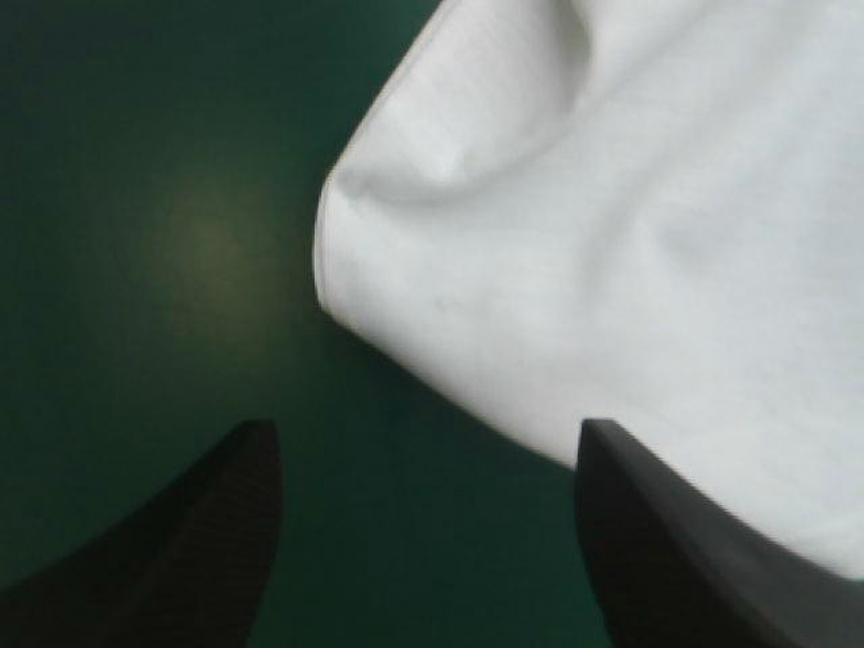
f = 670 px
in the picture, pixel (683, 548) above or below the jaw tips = Below.
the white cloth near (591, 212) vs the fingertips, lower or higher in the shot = Higher.
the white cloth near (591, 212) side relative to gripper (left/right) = Right.
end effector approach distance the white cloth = 0.07 metres.
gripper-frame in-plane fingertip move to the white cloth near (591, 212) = Right by 0.04 metres and up by 0.03 metres.
